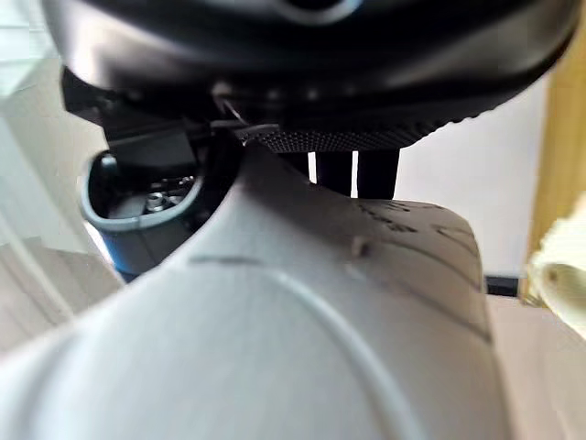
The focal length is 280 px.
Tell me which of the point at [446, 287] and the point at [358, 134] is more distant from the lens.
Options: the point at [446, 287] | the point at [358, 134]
the point at [446, 287]
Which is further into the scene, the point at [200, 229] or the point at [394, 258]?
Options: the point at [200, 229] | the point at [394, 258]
the point at [394, 258]
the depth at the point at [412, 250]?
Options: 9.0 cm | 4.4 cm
9.0 cm
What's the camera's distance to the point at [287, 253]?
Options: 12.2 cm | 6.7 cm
6.7 cm
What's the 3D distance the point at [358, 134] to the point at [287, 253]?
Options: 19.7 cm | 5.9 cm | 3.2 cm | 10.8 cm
3.2 cm
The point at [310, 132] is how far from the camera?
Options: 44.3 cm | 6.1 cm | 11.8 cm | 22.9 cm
6.1 cm
